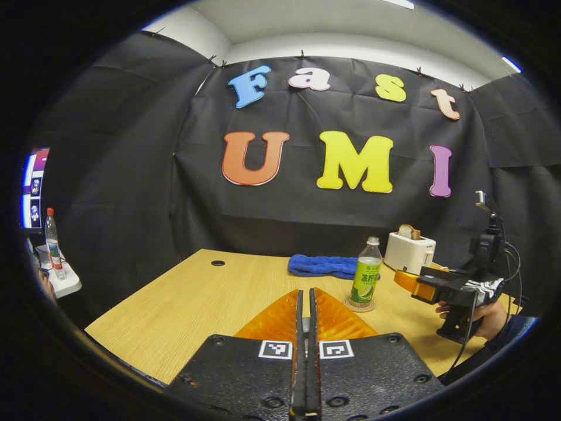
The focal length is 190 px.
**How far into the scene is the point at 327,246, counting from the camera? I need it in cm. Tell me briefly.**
The point at 327,246 appears at a camera distance of 74.0 centimetres.

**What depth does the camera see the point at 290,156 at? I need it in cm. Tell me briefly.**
The z-distance from the camera to the point at 290,156 is 77.4 centimetres.

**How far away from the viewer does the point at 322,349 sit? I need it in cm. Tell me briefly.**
The point at 322,349 has a depth from the camera of 5.8 centimetres.

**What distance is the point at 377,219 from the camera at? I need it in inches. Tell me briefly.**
The distance between the lens and the point at 377,219 is 27.6 inches.

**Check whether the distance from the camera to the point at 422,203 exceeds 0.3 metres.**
Yes.

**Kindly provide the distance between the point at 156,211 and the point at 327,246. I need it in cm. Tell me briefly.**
The straight-line distance between the point at 156,211 and the point at 327,246 is 78.3 centimetres.

